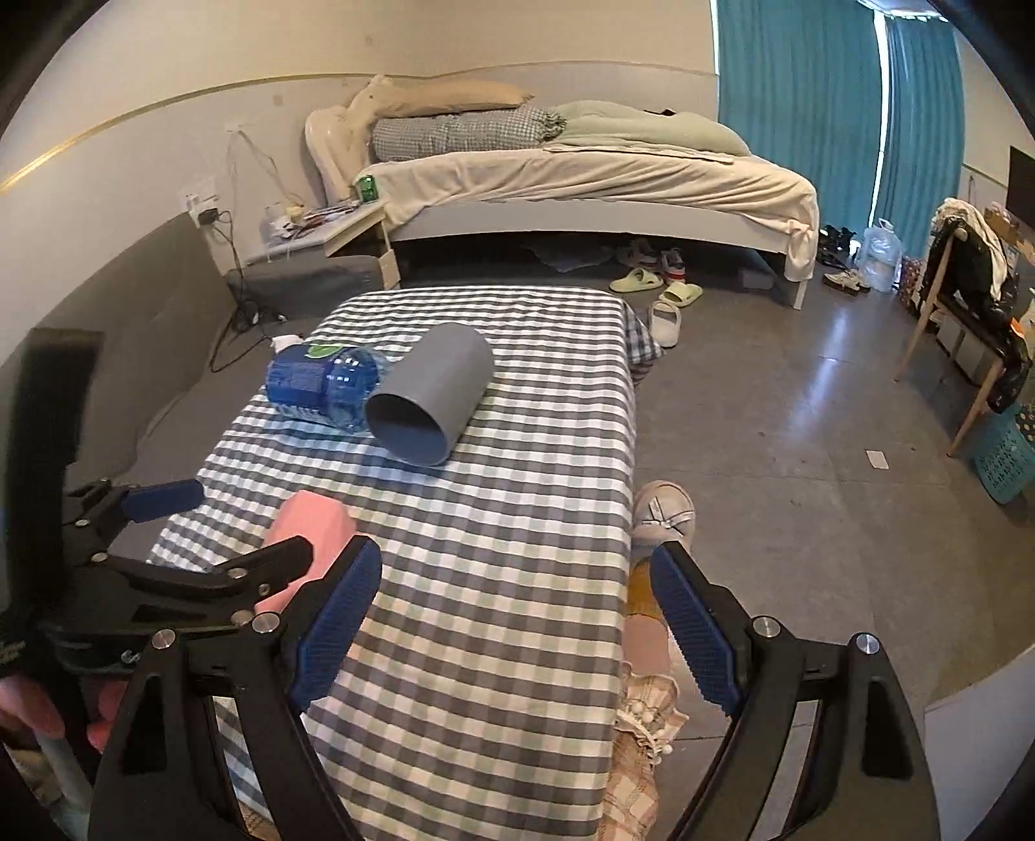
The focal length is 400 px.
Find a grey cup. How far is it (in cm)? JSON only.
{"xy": [429, 395], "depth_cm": 25.6}
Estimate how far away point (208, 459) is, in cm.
31.8
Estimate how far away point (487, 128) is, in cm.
132.0
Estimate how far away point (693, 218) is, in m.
1.266
